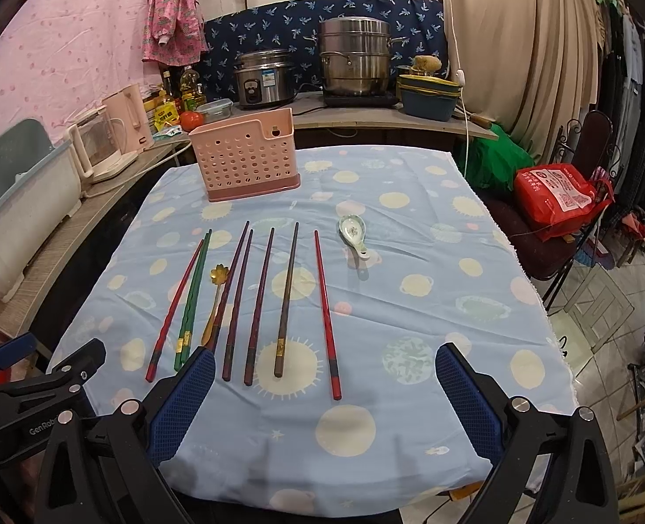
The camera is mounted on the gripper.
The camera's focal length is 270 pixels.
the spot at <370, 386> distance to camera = 0.23 meters
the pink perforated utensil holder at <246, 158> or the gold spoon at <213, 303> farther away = The pink perforated utensil holder
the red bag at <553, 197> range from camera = 0.70 meters
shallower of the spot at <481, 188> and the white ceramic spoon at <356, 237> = The white ceramic spoon at <356, 237>
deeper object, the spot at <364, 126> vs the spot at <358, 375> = The spot at <364, 126>
